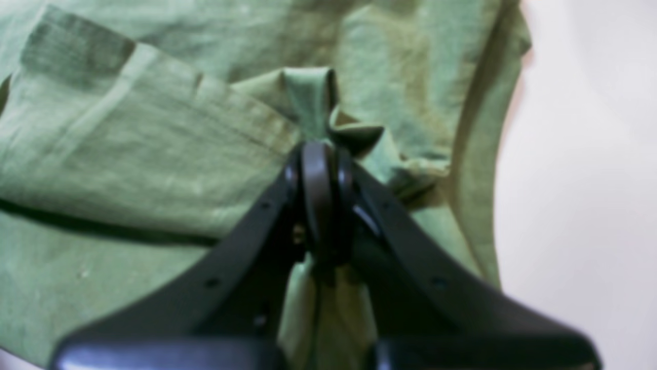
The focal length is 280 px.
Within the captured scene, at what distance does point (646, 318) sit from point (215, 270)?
14.9 cm

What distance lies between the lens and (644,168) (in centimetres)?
10.4

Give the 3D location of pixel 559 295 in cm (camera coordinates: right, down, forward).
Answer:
(8.5, 4.1, 10.2)

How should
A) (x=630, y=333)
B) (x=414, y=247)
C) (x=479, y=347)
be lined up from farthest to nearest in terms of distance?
1. (x=630, y=333)
2. (x=414, y=247)
3. (x=479, y=347)

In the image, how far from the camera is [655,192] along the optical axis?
0.338ft

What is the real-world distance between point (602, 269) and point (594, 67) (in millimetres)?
80

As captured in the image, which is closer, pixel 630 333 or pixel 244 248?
pixel 244 248

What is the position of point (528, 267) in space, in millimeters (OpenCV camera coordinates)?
(74, 31, 105)

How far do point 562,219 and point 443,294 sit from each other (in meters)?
0.083

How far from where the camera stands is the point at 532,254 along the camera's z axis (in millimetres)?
105

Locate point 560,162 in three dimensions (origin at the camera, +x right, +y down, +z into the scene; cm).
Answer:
(9.1, -0.9, 11.0)

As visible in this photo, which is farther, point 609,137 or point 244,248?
point 609,137

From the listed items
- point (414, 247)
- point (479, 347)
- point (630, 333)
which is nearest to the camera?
point (479, 347)

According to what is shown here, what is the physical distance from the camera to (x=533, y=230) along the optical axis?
4.19 inches

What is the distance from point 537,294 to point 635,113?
80mm

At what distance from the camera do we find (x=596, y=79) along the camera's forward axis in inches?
4.43

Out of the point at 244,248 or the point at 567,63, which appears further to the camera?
the point at 567,63

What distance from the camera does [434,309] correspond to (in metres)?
0.052

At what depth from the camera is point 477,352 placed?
38 millimetres

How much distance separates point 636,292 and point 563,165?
52 mm

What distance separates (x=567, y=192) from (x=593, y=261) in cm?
2.7

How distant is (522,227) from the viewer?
0.107 m

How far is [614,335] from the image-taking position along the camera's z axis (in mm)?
100
